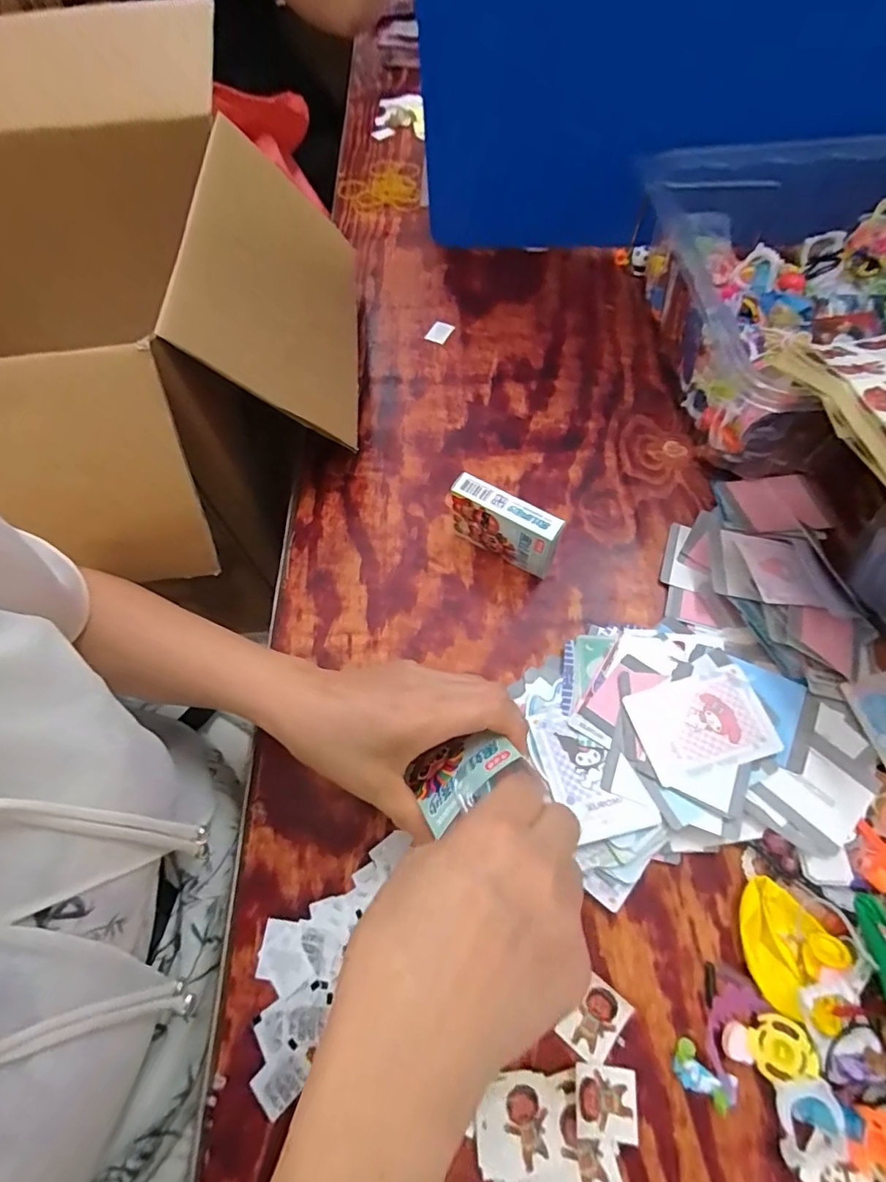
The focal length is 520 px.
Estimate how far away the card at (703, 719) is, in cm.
36.0
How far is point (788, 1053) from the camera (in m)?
0.283
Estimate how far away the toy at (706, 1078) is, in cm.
28.9
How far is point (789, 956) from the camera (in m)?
0.298
